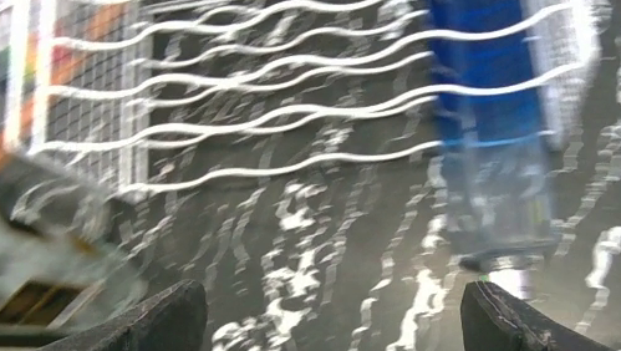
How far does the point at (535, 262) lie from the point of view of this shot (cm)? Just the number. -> 40.1
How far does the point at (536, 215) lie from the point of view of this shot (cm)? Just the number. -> 41.0
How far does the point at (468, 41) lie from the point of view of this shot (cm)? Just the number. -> 37.8
